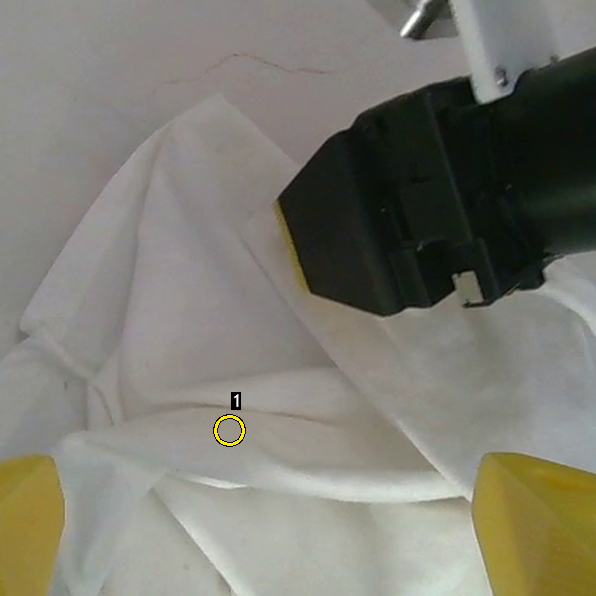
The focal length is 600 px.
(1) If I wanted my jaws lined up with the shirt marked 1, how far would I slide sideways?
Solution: Left 1.2 centimetres.
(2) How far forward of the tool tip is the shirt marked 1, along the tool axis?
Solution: 9.4 centimetres.
